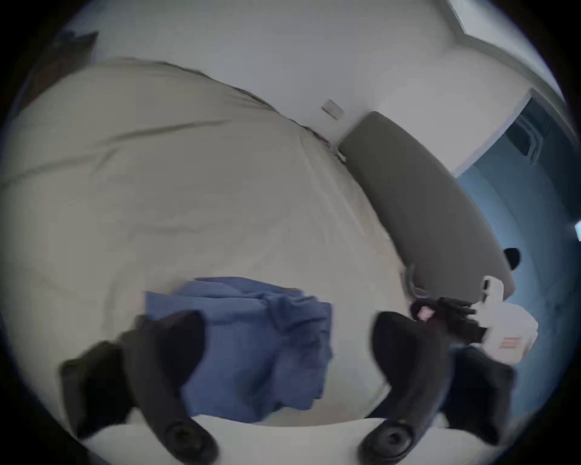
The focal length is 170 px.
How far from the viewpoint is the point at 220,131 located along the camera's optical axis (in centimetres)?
43.0

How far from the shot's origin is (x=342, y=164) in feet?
3.844

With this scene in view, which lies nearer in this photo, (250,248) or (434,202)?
(250,248)

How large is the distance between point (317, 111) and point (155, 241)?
134.0 cm

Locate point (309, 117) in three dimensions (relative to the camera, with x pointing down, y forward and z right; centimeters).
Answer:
(-87.8, 111.5, 14.1)

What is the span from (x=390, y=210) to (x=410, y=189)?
16.9 cm

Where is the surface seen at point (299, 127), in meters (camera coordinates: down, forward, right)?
(-0.734, 1.054, 0.062)

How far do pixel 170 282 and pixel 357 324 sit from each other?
14.93 inches

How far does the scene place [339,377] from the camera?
0.236m

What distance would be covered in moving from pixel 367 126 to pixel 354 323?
4.478ft

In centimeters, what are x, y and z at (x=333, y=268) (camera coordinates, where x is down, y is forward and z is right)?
(8.6, 39.8, 10.2)

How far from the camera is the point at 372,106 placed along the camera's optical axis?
1052mm

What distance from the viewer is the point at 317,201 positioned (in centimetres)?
54.2

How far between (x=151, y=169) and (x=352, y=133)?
1.434 m

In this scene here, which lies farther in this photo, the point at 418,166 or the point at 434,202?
the point at 418,166

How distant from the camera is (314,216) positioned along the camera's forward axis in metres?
0.479

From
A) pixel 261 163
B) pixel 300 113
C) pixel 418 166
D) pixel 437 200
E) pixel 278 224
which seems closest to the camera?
pixel 278 224

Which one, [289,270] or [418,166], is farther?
[418,166]

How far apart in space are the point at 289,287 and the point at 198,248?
0.165 metres

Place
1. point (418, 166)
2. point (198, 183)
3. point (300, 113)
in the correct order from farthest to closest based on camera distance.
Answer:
point (300, 113) → point (418, 166) → point (198, 183)

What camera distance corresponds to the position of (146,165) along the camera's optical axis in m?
0.226

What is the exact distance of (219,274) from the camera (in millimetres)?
229

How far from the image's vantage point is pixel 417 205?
73.9cm
